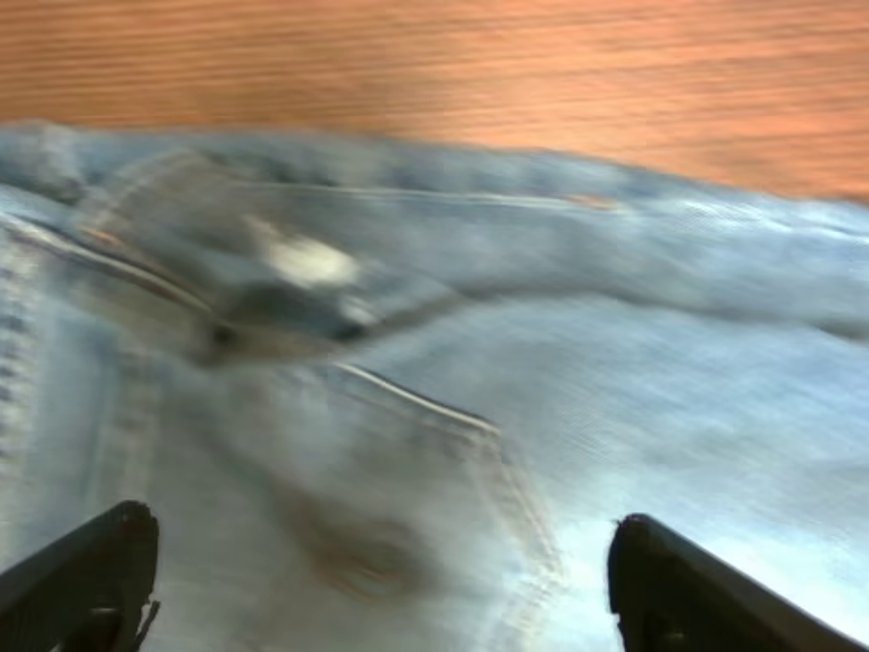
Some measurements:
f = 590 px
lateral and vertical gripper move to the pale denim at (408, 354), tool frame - right by 0.3 inches / down by 0.8 inches
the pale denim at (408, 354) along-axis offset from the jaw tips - 3.9 inches
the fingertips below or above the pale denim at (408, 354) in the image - below
